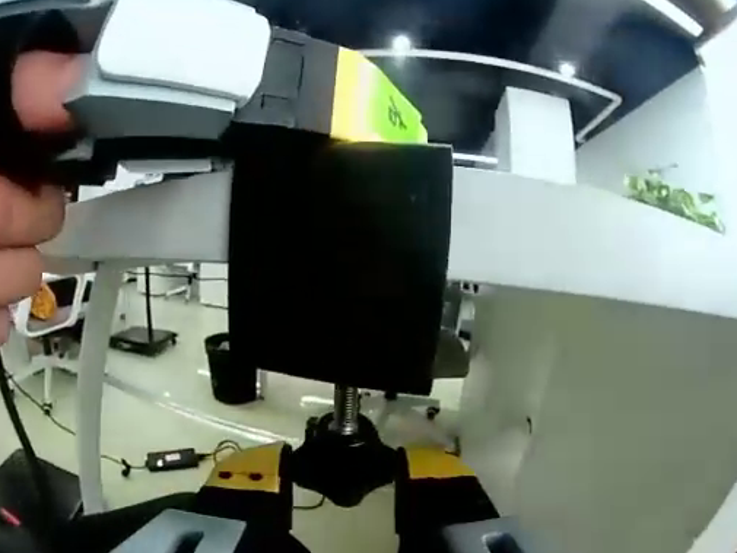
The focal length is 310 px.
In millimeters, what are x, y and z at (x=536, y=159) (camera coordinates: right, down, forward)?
(1683, -1184, 2596)

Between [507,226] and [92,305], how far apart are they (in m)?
0.644

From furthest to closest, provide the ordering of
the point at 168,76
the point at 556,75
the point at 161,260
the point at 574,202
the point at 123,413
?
the point at 556,75 → the point at 123,413 → the point at 161,260 → the point at 574,202 → the point at 168,76

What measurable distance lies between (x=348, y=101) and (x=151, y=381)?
6.065 feet

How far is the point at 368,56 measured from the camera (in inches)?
109.32

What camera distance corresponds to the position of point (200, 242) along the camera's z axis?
7.1 centimetres

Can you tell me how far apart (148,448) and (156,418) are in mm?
239

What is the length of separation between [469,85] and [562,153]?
54.30 inches

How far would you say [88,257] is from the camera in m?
0.081

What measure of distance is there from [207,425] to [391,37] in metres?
3.467

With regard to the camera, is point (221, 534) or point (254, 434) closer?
point (221, 534)

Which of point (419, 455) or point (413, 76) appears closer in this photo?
point (419, 455)

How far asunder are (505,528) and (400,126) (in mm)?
110

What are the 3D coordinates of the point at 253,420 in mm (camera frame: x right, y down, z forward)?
(-505, 636, 1185)

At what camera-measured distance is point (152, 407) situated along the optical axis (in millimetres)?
1095

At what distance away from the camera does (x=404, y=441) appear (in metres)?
1.069

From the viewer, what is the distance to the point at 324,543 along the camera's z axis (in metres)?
0.584

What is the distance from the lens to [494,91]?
119.11 inches

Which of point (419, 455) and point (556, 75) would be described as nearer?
point (419, 455)

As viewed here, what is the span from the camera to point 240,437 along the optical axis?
1.051 meters

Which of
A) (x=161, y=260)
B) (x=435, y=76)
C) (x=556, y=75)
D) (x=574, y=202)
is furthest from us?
(x=435, y=76)

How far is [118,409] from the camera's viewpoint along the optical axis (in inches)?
39.18

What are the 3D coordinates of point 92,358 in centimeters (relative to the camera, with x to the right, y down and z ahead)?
(-53.1, 14.8, 39.9)
